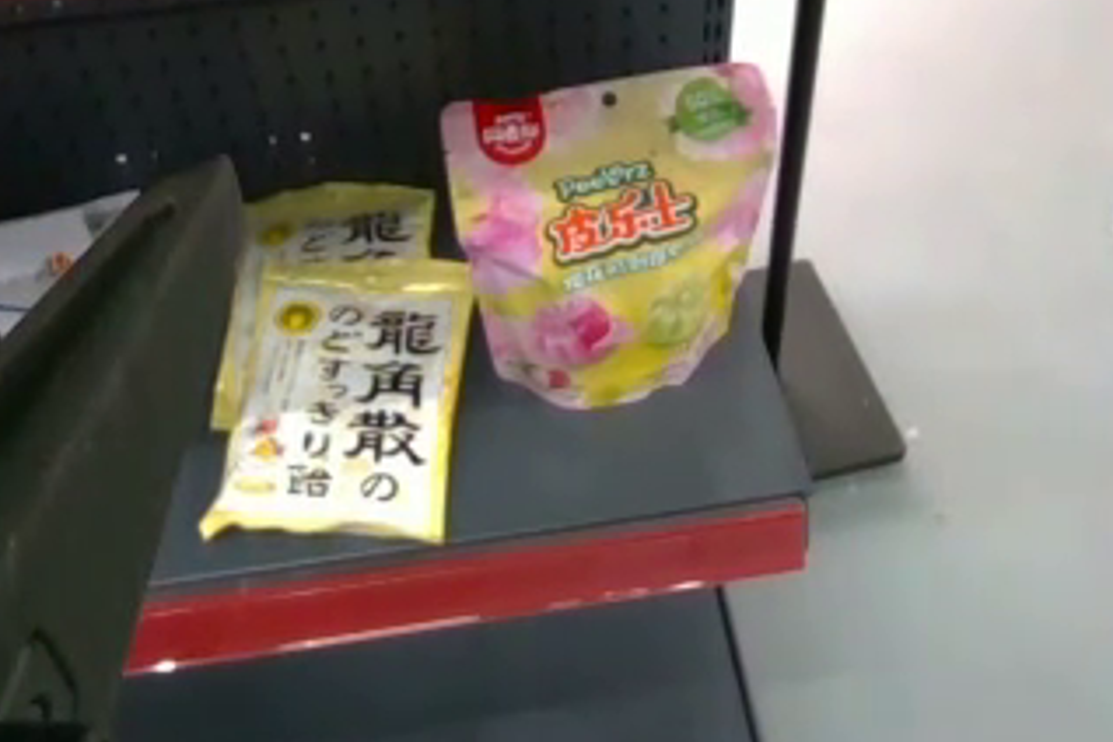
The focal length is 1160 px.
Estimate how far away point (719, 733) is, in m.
0.972
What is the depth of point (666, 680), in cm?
100.0
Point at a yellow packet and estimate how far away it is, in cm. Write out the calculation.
Position in the image: (337, 449)
Endpoints: (250, 389), (451, 416)
Span in the image = √((451 - 250)² + (416 - 389)²) = 203 px
Actual span ≈ 11.8 cm
Depth = focal length · actual span / span in the image = 1160 · 11.8 / 203 = 67.4 cm
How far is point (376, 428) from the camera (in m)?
0.661
